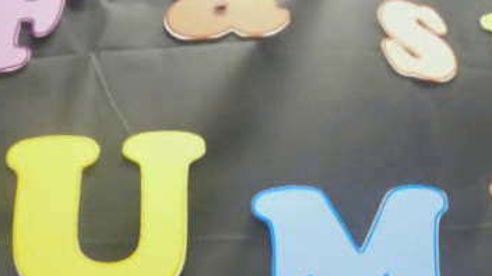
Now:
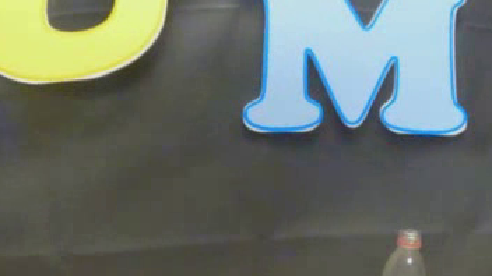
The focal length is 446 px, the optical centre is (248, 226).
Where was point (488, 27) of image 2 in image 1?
[468, 227]
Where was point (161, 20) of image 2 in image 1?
[182, 257]
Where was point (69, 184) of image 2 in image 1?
out of view
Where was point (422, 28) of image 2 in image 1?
[410, 243]
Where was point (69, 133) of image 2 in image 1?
out of view
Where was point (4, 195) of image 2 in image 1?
out of view
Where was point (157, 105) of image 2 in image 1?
out of view
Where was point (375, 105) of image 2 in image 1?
out of view
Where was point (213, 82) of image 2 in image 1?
out of view
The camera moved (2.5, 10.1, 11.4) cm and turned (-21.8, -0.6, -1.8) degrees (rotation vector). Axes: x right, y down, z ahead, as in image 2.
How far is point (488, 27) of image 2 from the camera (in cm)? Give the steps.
Same point in image 1: (468, 227)
Lens distortion: too large to triangulate
Estimated depth ~ 55.0 cm
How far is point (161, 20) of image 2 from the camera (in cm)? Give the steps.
Same point in image 1: (182, 257)
Lens distortion: too large to triangulate
Estimated depth ~ 53.6 cm
